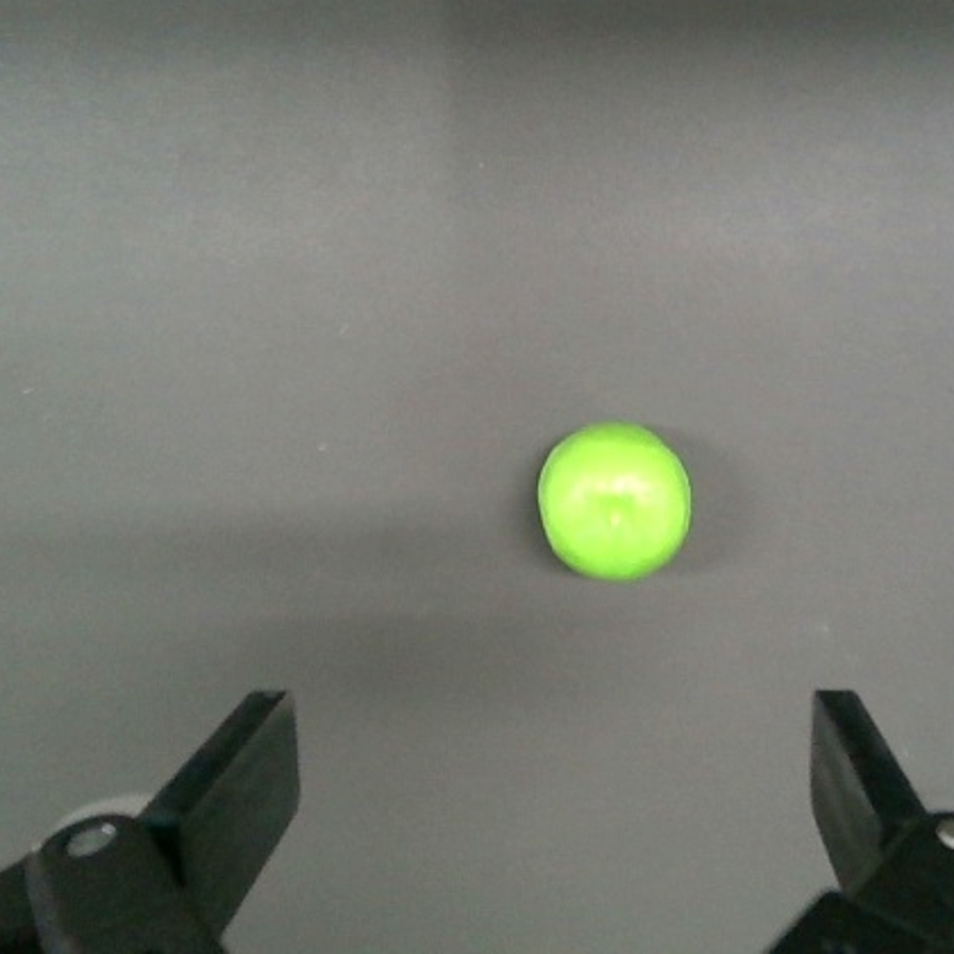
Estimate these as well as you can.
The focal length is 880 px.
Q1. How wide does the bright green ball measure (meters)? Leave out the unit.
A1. 0.073

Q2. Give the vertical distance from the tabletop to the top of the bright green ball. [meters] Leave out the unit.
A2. 0.063

